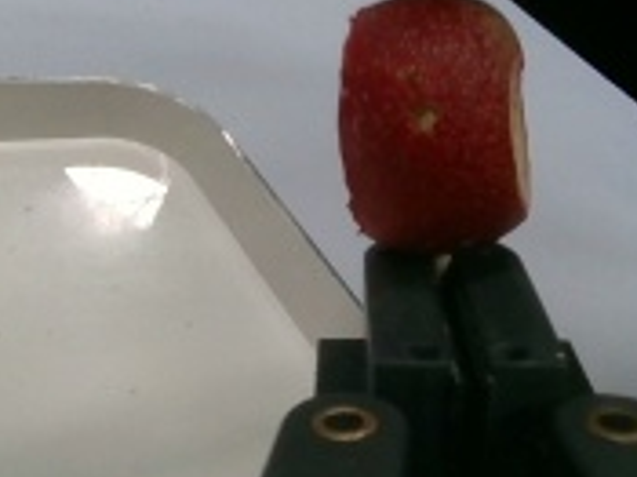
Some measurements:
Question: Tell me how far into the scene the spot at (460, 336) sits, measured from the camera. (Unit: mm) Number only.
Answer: 91

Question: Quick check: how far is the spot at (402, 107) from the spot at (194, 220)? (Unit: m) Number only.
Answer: 0.154

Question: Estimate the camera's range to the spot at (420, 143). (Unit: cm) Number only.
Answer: 9.3

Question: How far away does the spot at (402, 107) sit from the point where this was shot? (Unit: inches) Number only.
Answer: 3.7

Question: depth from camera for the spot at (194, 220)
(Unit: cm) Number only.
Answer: 24.0

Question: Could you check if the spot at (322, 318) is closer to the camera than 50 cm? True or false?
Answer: True

